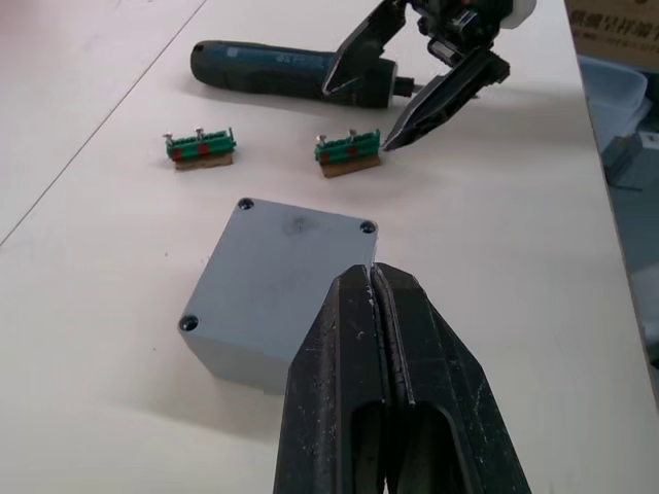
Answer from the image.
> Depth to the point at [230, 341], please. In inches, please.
Around 6.3 in.
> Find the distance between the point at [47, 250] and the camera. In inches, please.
Roughly 10.2 in.
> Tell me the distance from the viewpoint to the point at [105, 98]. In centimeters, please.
35.6 cm.
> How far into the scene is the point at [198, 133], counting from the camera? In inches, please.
The depth is 11.2 in.
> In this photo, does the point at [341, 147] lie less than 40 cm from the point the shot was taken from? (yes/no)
yes
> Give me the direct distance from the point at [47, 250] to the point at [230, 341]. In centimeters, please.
Looks like 17.7 cm.
